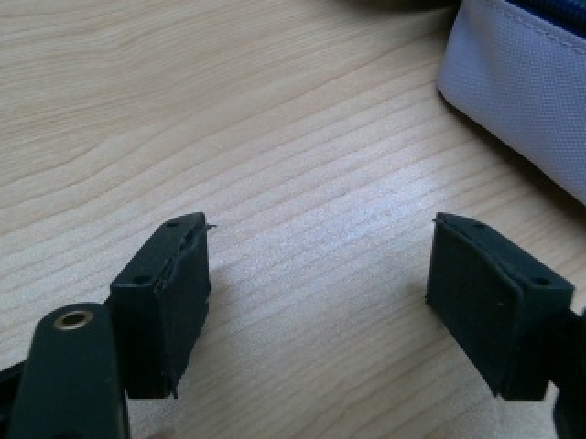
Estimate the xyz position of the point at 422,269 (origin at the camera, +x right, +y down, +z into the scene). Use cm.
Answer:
(3.6, 1.4, 11.3)

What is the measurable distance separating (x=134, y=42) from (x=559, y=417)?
0.584 ft

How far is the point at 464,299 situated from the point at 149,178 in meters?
0.097

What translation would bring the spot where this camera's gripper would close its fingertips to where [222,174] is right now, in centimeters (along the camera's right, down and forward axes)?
(-2.9, -2.2, 1.4)

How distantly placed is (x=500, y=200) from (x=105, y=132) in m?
0.132

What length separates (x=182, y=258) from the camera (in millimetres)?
75

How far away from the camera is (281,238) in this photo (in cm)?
11.7

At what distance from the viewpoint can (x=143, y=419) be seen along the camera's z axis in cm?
9.0

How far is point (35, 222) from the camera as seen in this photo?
0.385ft

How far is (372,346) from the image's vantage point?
0.333ft

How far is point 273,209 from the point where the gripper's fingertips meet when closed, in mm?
18

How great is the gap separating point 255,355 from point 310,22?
0.138m

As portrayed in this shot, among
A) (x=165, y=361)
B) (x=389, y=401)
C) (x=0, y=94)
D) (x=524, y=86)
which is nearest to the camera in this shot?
(x=165, y=361)

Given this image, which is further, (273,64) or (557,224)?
(273,64)

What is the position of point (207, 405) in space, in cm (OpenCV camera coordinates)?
(-2.0, 4.4, 9.3)

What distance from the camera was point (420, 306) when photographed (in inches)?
4.22

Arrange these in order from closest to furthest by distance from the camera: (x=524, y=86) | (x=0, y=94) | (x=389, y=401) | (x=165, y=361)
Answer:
1. (x=165, y=361)
2. (x=389, y=401)
3. (x=524, y=86)
4. (x=0, y=94)

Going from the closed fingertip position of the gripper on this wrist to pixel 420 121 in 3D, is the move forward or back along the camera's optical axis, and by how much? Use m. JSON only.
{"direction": "forward", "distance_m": 0.027}

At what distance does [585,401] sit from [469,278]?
1.01 inches

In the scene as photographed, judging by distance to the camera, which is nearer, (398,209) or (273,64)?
(398,209)

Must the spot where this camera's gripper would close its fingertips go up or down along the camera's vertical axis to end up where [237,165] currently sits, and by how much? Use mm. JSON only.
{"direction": "up", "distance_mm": 25}

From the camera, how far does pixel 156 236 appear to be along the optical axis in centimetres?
8.1

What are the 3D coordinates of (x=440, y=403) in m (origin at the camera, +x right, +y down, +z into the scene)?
(0.035, 0.044, 0.095)

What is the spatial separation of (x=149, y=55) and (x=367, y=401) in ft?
0.479

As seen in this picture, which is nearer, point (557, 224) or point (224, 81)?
point (557, 224)

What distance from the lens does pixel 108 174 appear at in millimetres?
127

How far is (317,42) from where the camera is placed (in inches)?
6.39
